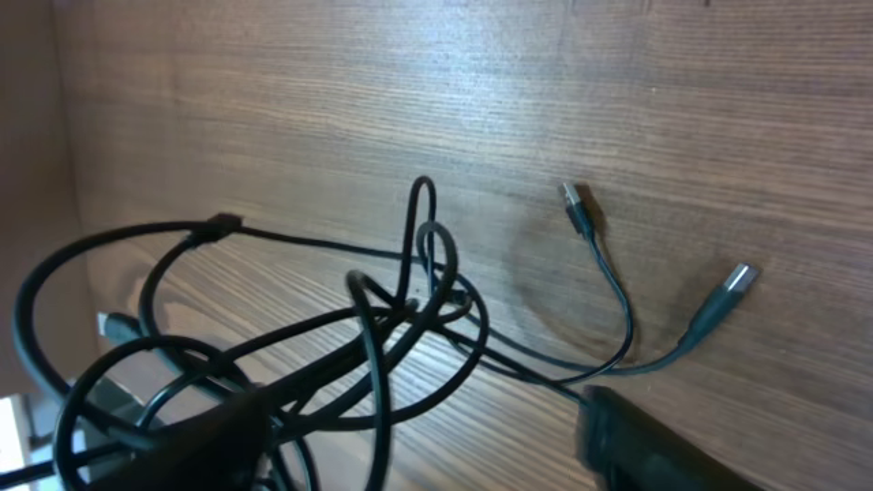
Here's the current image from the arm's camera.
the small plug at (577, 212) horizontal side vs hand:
Right
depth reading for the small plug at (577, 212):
23.7 centimeters
